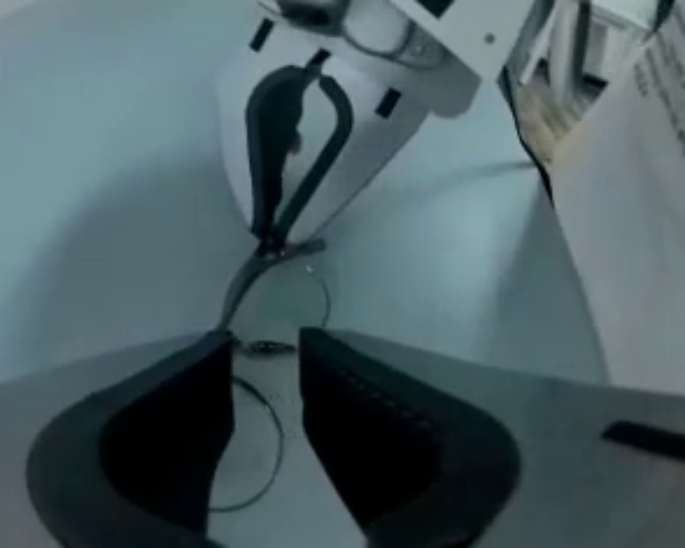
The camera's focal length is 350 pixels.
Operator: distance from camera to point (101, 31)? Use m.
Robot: 0.329 m or so.
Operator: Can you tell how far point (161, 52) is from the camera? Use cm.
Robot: The camera is 32.1 cm from point (161, 52).
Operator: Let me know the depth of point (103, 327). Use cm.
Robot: Close to 16.2 cm.
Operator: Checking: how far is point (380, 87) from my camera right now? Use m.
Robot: It's roughly 0.134 m from the lens.
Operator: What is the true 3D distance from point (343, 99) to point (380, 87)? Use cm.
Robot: I'd say 1.7 cm.
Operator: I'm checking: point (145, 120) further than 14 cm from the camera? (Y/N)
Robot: Y
